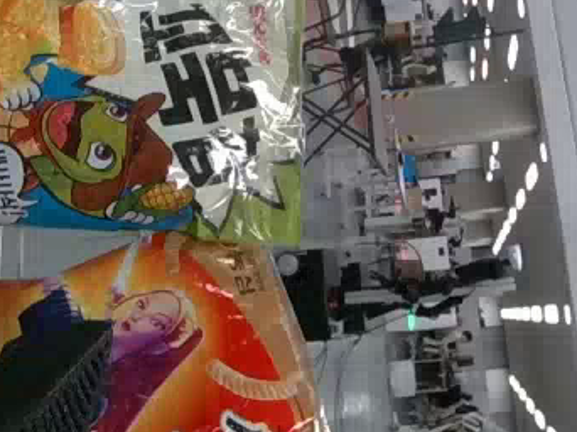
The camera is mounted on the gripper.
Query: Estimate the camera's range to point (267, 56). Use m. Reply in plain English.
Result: Looks like 0.381 meters.
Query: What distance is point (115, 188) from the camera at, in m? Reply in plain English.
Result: Approximately 0.345 meters.
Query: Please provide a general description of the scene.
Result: Two glossy snack bags with cartoon characters occupy the foreground, one mainly green and white and the other orange and red. Behind them is a large indoor workspace with tables, equipment and rows of bright ceiling lights. The view is turned on its side.
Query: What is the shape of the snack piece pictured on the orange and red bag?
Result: A slightly curved stick
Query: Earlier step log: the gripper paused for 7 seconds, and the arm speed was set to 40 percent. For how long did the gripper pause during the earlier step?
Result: The gripper paused for 7 seconds.
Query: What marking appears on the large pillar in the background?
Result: Yellow and black warning stripes
